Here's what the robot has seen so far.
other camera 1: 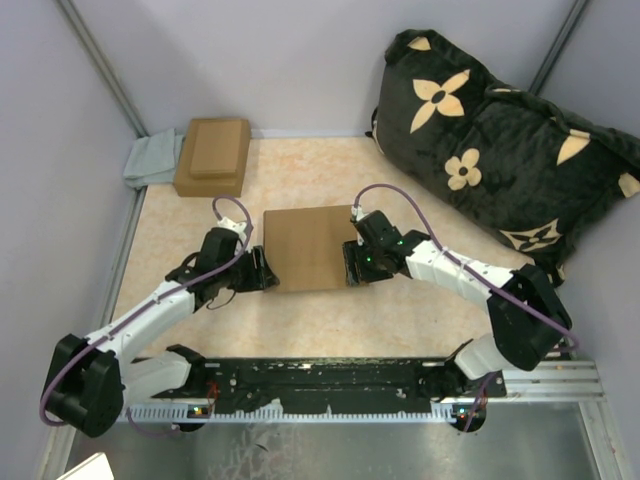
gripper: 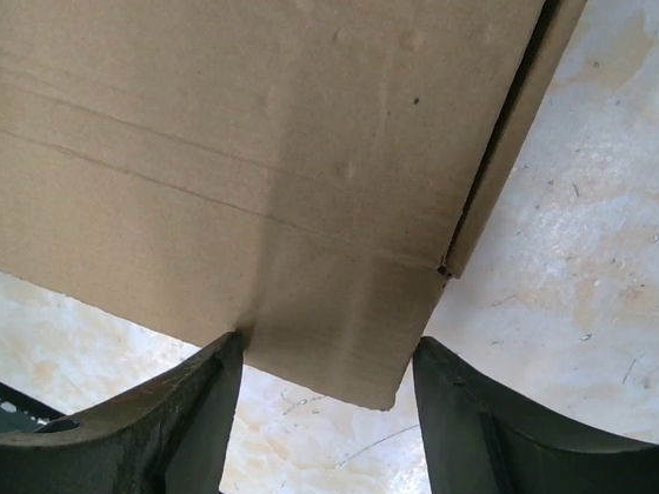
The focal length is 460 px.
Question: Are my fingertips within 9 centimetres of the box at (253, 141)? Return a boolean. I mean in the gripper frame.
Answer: True

